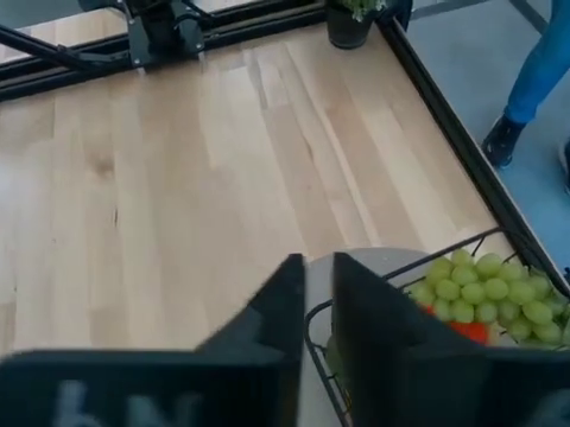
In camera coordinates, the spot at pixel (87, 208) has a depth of 535mm.
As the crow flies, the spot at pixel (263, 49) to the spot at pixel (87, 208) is 392mm.
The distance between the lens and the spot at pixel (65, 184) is 555mm.
